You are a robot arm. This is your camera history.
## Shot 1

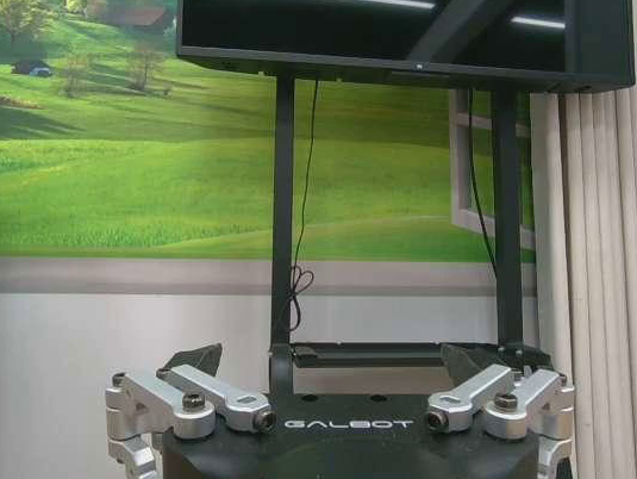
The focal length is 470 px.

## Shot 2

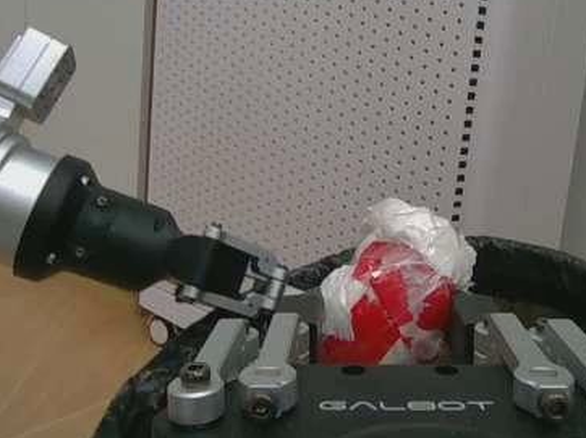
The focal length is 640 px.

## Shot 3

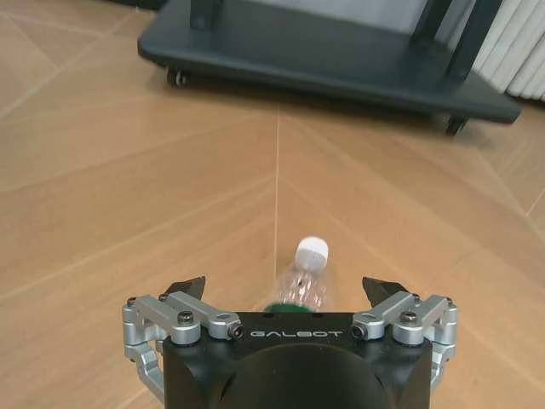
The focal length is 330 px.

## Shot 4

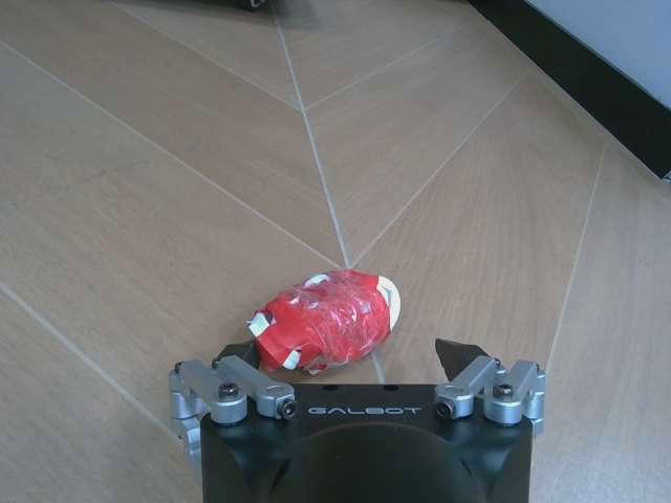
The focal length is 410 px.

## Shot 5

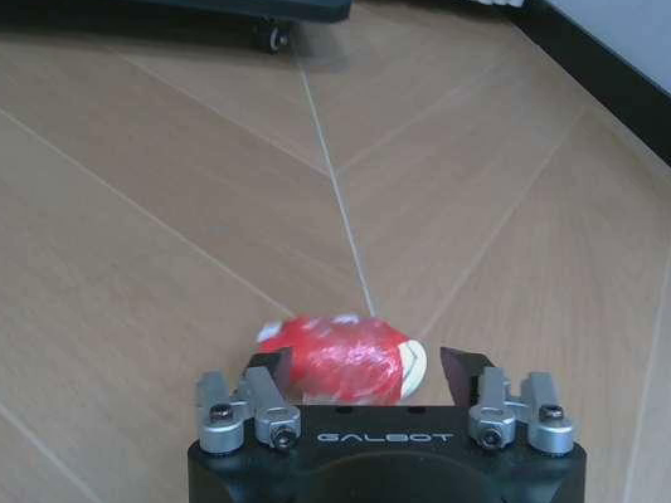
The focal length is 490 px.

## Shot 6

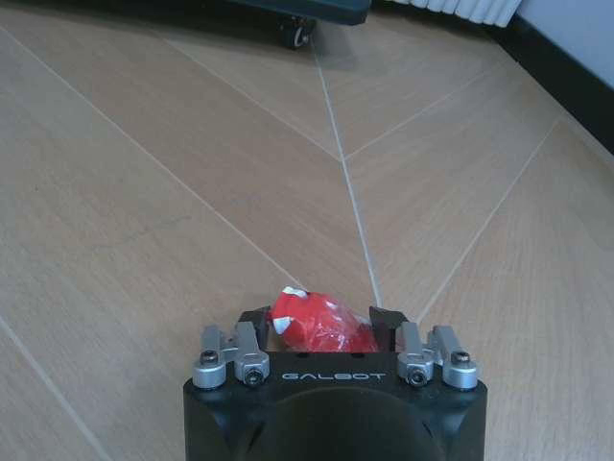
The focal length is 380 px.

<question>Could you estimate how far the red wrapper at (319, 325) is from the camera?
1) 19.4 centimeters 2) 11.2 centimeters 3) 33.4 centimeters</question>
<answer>1</answer>
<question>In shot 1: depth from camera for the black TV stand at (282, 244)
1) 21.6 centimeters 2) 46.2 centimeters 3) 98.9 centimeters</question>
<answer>3</answer>
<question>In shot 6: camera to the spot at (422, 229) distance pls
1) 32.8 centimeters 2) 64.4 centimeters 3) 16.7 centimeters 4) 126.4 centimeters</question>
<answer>1</answer>
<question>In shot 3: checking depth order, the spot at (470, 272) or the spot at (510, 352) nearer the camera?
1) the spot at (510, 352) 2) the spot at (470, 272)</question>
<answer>1</answer>
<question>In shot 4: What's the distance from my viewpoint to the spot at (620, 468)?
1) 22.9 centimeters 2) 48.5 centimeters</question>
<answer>1</answer>
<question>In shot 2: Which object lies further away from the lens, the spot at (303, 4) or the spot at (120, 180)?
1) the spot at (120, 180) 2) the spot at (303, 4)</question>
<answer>1</answer>
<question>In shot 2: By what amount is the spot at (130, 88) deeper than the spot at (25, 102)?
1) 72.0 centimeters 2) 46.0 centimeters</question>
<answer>1</answer>
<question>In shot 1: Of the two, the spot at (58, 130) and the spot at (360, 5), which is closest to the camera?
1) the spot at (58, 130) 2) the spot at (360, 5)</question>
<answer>2</answer>
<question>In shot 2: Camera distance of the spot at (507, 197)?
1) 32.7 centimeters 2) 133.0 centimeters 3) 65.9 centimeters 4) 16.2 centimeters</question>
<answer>3</answer>
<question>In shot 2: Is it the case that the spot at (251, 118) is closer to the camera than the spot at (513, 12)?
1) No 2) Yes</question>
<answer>1</answer>
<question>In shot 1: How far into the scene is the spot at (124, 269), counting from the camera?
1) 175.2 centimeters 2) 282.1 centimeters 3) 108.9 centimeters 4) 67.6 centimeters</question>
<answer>3</answer>
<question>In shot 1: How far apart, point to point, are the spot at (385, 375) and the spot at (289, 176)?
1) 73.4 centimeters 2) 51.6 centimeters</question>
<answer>2</answer>
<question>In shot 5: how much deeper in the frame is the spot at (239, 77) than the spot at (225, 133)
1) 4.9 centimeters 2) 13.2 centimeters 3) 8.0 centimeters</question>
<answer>3</answer>
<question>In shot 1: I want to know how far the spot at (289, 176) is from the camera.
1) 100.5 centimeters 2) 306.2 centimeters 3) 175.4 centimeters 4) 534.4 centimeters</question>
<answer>1</answer>
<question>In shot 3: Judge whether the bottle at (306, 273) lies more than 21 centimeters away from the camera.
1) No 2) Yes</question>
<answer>2</answer>
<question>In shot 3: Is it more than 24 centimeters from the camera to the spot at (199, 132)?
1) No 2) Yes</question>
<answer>2</answer>
